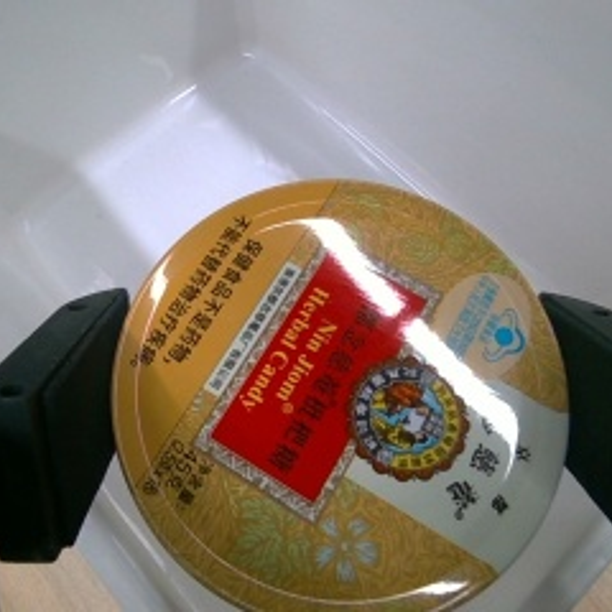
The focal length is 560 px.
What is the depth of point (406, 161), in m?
0.257
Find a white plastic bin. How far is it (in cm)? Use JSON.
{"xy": [21, 136], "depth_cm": 23.2}
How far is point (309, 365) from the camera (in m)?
0.082
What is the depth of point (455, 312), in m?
0.084
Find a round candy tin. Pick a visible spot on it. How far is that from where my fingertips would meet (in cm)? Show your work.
Where the fingertips would meet: at (328, 338), depth ≈ 11.2 cm
Round candy tin: at (340, 388), depth ≈ 8.2 cm
Forward = object depth - fingertip depth = 8.2 - 11.2 = -3.0 cm
Right of the fingertips ≈ -0.1 cm
Down from the fingertips ≈ 0.6 cm
Straight-line distance = √(forward² + right² + down²) = √((-3.0)² + (-0.1)² + 0.6²) = 3.1 cm
